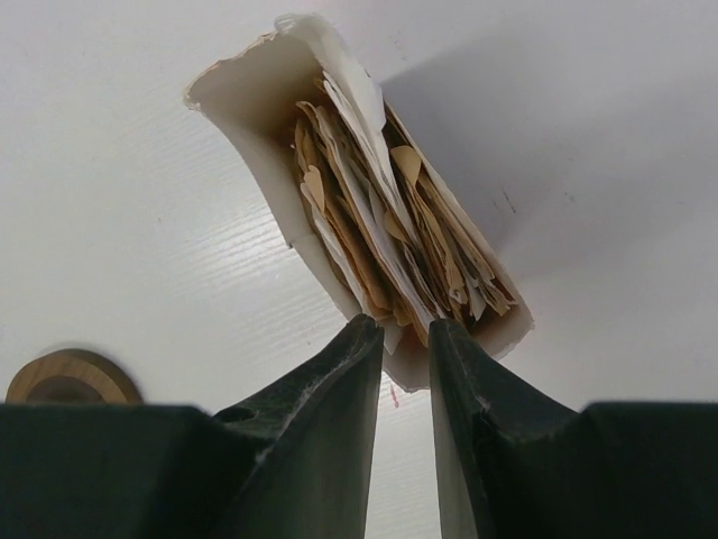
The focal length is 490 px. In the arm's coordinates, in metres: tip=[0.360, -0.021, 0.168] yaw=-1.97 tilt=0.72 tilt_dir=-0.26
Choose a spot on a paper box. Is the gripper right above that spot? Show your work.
Paper box: pixel (249, 89)
Going straight down, the gripper lands at: (411, 310)
Offset right in the image ≈ -0.064 m
Offset up in the image ≈ 0.078 m
Image right, in the arm's axes = (cos(yaw), sin(yaw)) = (cos(-1.97), sin(-1.97)) = (-0.389, -0.921)
Image up, in the arm's axes = (-sin(yaw), cos(yaw)) = (0.921, -0.389)
Move = offset right × image right + offset up × image up = -0.064 × (-0.389, -0.921) + 0.078 × (0.921, -0.389) = (0.097, 0.029) m
Goal = tip + move = (0.360, -0.021) + (0.097, 0.029) = (0.457, 0.008) m
Distance to move = √(0.097² + 0.029²) = 0.101 m
Lined up (within 0.02 m)? 0.101 ≥ 0.02, so no
